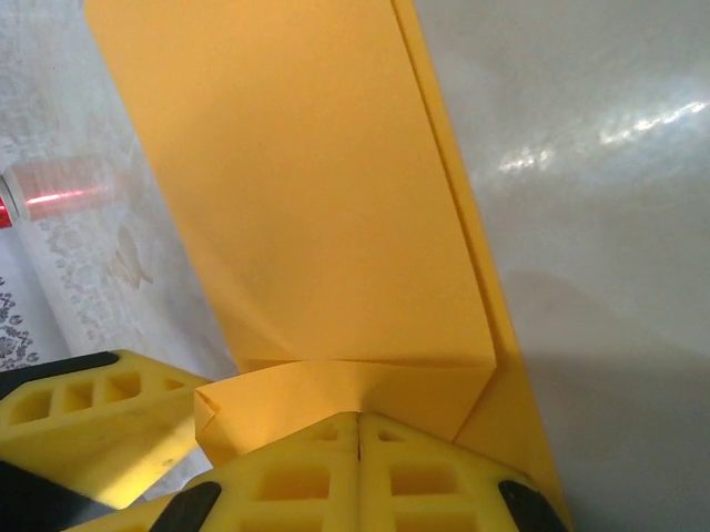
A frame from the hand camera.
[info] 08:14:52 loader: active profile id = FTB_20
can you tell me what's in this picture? a folded orange-yellow paper or envelope lies on a pale surface beside a patterned white covering, with yellow and black gripper parts at the bottom and a clear and red cylindrical object at the left edge.
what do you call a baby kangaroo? a joey
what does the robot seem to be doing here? it looks like it's handling or folding a piece of orange-yellow paper, maybe an envelope.
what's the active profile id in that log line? it's FTB_20
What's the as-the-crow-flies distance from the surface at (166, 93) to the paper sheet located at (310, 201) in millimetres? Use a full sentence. As the crow flies, the surface at (166, 93) to the paper sheet located at (310, 201) is 56 mm.
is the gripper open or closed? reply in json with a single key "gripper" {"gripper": "closed"}
